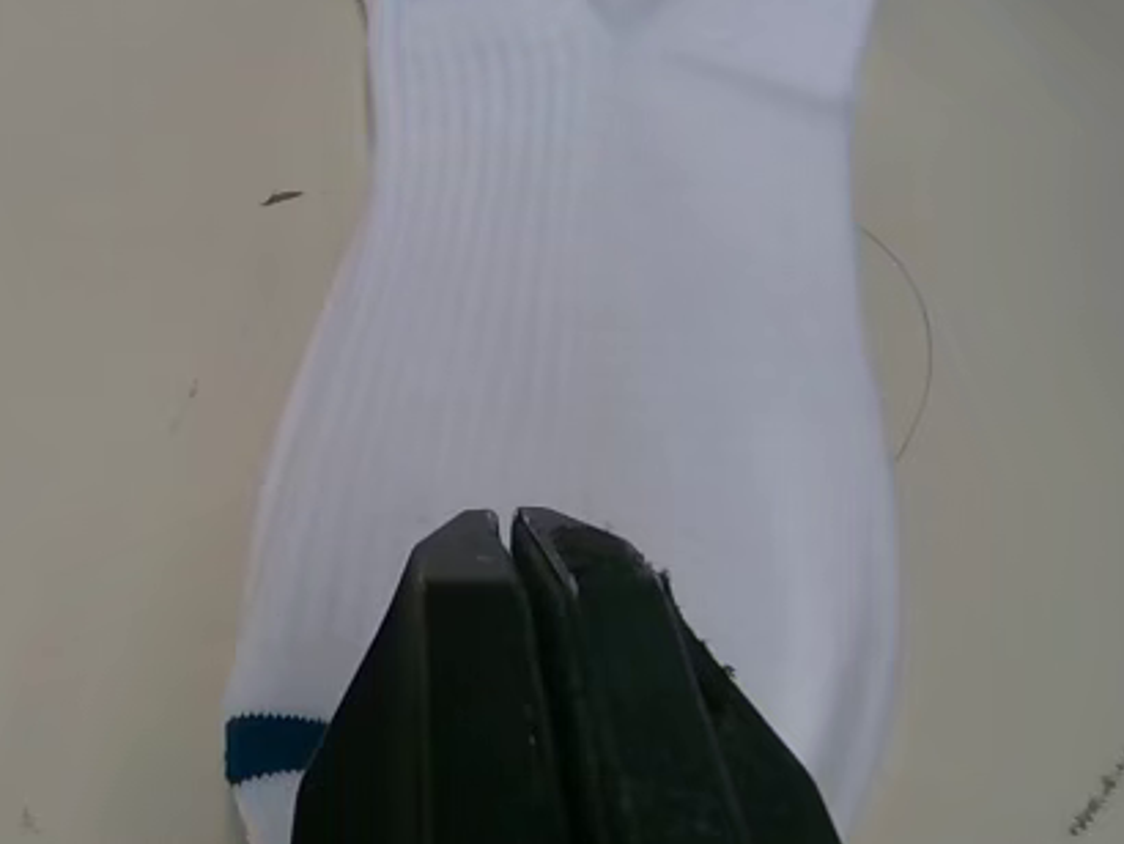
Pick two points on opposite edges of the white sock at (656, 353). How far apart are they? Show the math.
Physical span ≈ 8.5 cm
Opposite edges: (304, 363), (863, 348)
Span in pixels = sqrt((863 - 304)^2 + (363 - 348)^2) = 559 px
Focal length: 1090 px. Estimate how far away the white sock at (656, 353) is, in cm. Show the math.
Distance from the camera = focal length * physical span / span in pixels = 1090 * 8.5 / 559 = 16.6 cm
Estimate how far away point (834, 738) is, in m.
0.127
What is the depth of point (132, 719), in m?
0.141
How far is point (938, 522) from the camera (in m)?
0.144
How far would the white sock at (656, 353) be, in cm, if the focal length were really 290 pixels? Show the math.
Distance from the camera = focal length * physical span / span in pixels = 290 * 8.5 / 559 = 4.4 cm
